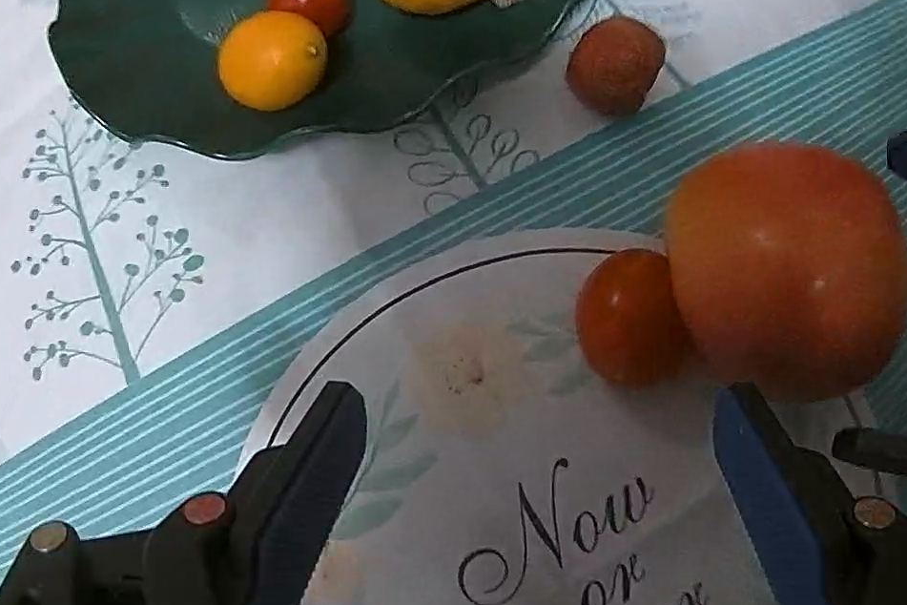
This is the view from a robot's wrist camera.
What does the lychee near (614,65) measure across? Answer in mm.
26
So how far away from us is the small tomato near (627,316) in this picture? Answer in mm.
138
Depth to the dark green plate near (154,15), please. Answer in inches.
7.4
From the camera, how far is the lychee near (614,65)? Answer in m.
0.167
